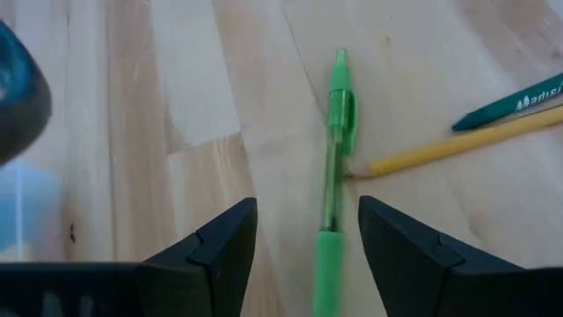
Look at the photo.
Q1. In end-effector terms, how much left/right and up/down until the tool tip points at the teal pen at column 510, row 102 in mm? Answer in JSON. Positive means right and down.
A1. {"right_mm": 96, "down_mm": -36}

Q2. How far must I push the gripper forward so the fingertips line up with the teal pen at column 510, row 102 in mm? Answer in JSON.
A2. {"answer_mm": 37}

